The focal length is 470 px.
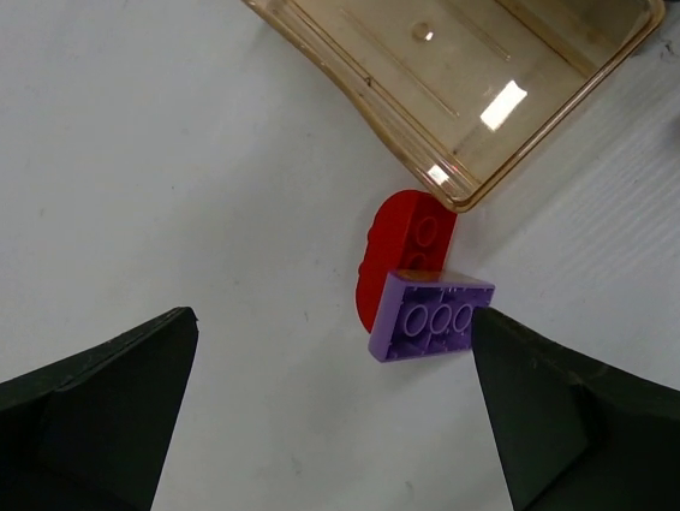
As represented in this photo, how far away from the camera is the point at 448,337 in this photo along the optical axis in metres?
0.193

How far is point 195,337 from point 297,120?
5.01 inches

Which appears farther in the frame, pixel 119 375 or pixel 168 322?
pixel 168 322

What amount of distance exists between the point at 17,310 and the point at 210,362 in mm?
172

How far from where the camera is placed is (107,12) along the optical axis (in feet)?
0.924

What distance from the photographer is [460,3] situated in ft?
0.661

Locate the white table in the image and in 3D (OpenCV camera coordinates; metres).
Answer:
(142, 152), at (-0.116, -0.061, 0.279)

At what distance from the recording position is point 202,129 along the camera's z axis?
0.260 metres

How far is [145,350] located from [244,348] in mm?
146

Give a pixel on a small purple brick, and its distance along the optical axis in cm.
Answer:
[431, 315], 18.0 cm

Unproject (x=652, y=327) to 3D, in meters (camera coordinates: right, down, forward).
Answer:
(0.124, 0.028, 0.181)

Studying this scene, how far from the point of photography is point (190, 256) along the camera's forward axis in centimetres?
27.0

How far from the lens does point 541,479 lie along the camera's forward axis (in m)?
0.095

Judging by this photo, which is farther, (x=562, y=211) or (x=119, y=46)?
(x=119, y=46)

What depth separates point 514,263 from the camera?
0.200 m

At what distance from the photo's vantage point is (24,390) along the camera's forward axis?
0.275ft

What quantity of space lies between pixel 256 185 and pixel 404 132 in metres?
0.083

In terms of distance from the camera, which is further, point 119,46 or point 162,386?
point 119,46

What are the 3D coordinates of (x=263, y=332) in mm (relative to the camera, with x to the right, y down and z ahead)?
(-41, 42, 254)
